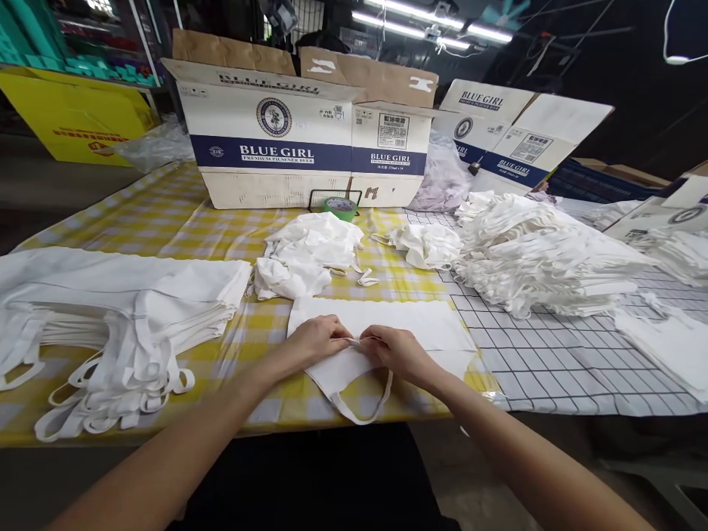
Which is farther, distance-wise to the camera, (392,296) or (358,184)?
(358,184)

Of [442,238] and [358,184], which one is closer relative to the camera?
[442,238]

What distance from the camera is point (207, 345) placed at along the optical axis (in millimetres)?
340

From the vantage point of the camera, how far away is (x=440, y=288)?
0.536 metres

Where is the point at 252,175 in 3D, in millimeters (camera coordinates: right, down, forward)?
(-249, -295, 573)

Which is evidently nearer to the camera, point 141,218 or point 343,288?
point 343,288

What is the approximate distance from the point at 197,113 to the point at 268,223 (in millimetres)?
323

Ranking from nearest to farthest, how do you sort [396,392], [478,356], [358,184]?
[396,392] → [478,356] → [358,184]

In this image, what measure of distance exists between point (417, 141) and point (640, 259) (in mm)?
612

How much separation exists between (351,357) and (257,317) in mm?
170

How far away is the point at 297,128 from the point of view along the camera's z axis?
54.3cm

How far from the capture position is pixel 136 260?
1.292 ft

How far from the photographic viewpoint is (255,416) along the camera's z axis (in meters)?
0.289

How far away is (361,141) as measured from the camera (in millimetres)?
611

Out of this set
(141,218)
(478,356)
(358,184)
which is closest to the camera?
(478,356)

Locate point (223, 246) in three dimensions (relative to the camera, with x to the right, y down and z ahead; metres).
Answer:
(-0.282, -0.055, 0.514)

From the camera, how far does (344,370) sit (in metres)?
0.350

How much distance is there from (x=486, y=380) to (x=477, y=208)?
2.330 ft

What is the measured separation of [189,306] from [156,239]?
0.290m

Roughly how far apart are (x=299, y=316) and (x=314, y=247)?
7.55 inches

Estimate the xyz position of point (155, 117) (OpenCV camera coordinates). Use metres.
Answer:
(-1.683, -1.673, 1.939)

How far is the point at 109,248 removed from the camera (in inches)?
17.80

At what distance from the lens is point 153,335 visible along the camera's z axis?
292 mm
